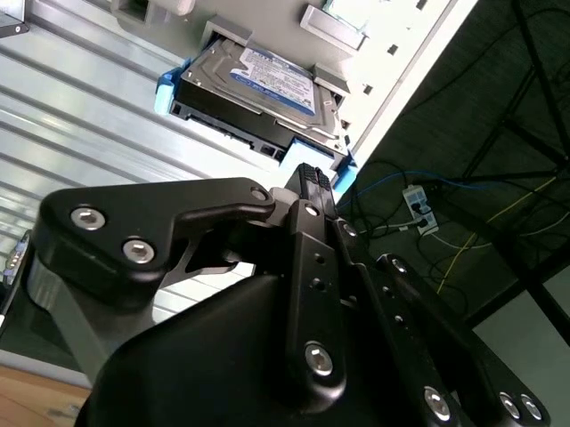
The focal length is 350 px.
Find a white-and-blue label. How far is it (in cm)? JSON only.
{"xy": [270, 75], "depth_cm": 24.8}
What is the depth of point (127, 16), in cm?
26.4
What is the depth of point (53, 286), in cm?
7.2
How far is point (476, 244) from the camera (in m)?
1.43
